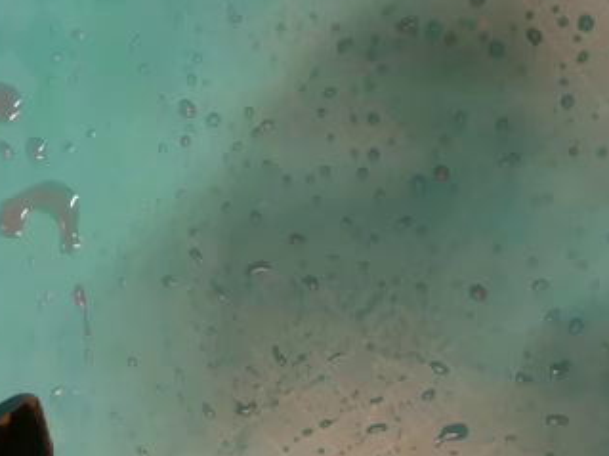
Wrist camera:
**what is distance of the point at (394, 264) to the camera
Answer in a sentence.**
From where the picture was taken, the point at (394, 264) is about 14.6 cm away.

**Check: the point at (390, 71) nearer than 7 cm to camera? Write 1 for yes and 0 for no.**
0

**Calculate the distance from the point at (125, 229) to the point at (499, 138). Answer in a sentence.**
The real-world distance between the point at (125, 229) and the point at (499, 138) is approximately 9.4 cm.

